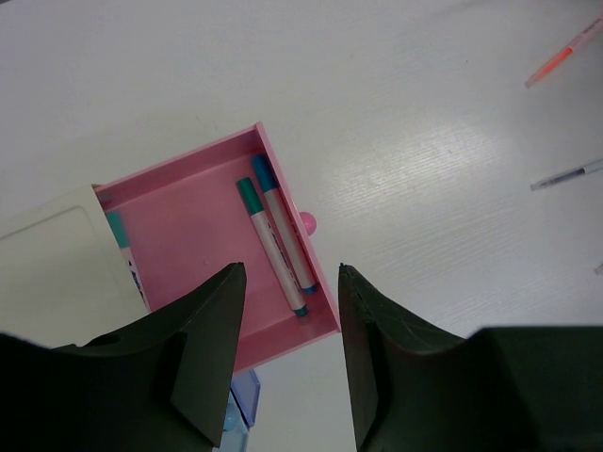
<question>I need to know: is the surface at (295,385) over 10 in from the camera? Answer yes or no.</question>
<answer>Yes.</answer>
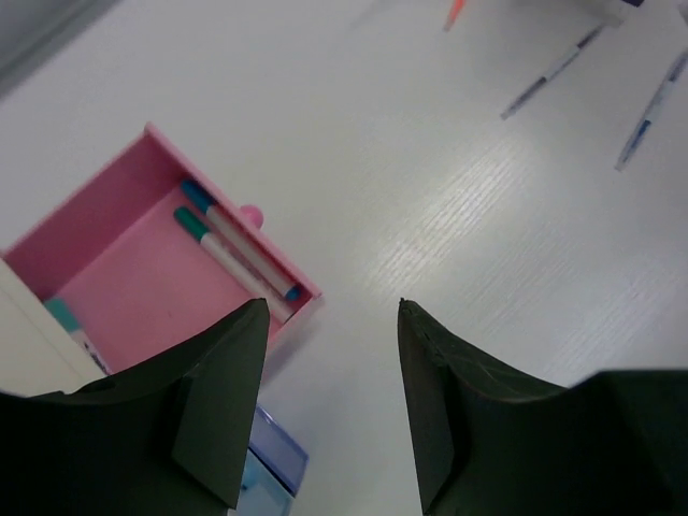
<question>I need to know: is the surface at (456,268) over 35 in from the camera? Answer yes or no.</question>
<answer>No.</answer>
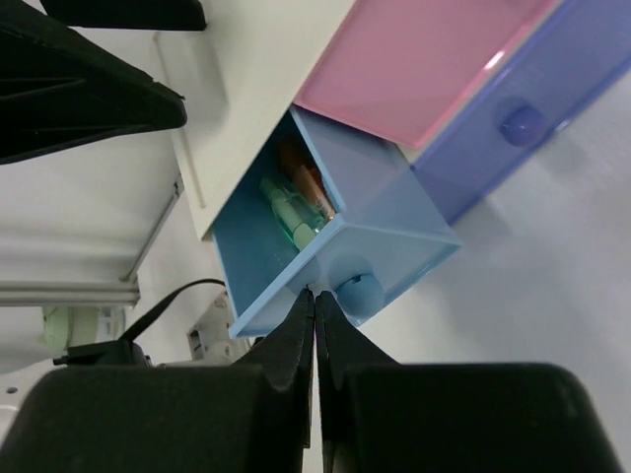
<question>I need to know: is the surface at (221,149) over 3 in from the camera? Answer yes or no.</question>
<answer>Yes.</answer>
